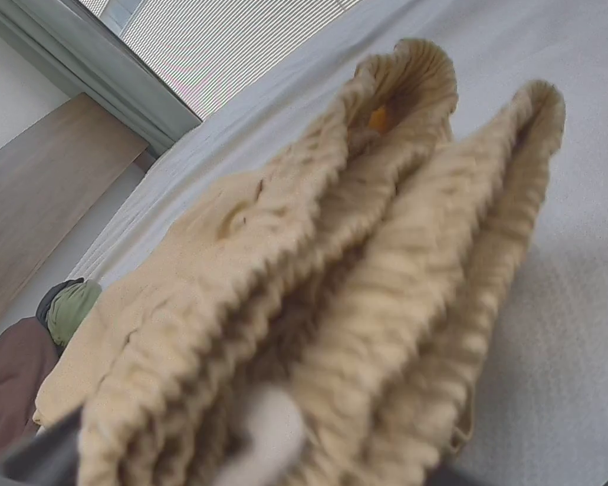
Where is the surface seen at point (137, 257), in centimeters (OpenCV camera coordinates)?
(-22.8, 2.2, 38.0)

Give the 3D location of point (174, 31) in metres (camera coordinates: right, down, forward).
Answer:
(-0.446, -0.807, 0.927)

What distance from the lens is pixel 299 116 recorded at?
0.336 metres

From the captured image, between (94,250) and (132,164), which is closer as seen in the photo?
(94,250)

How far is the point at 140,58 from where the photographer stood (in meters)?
0.997

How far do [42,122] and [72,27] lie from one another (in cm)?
39.7

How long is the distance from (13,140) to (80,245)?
0.468 m

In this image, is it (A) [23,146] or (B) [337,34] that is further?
(A) [23,146]

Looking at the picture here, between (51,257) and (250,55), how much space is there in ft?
3.289

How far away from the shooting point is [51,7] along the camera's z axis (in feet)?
2.250

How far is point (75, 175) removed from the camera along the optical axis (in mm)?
875

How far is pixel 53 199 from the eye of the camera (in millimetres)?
788

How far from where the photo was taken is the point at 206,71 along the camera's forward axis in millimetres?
1043

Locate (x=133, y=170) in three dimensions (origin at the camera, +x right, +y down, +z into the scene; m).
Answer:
(-0.708, -0.309, 1.130)

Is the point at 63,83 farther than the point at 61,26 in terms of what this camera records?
Yes

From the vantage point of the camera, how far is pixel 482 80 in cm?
16.2

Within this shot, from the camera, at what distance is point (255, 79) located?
1061mm

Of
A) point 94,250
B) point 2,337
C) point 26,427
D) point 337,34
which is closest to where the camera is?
point 26,427

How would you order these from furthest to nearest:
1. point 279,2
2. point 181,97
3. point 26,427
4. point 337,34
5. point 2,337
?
point 181,97, point 279,2, point 337,34, point 2,337, point 26,427

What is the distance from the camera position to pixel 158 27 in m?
0.912

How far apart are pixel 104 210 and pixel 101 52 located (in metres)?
0.624

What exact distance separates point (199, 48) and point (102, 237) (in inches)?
31.25

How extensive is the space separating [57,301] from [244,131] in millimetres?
372
